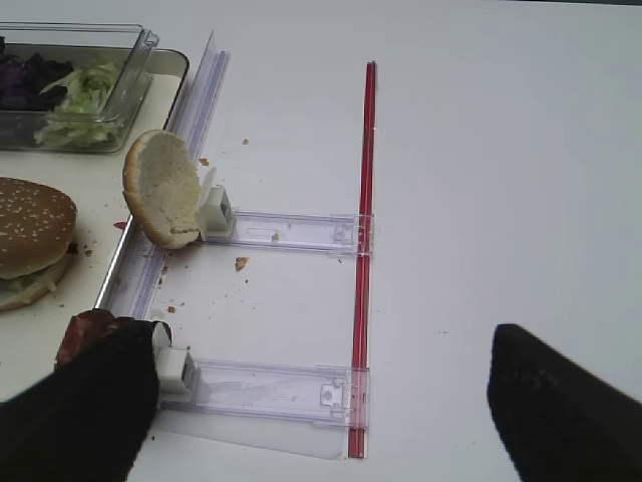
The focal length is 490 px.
| viewer distance to the spot at (397, 199) | 42.8 cm |
| more distant of the spot at (332, 308) / the meat patties near (86, 332) | the spot at (332, 308) |
| the spot at (486, 391) ↔ the meat patties near (86, 332) distance | 25.4 cm |
| the spot at (526, 170) observed depth | 44.8 cm |
| the spot at (316, 37) depth from viewpoint | 56.6 cm |
| the spot at (486, 391) distance to camera | 33.1 cm |
| lens-to-spot at (169, 272) distance | 38.4 cm |
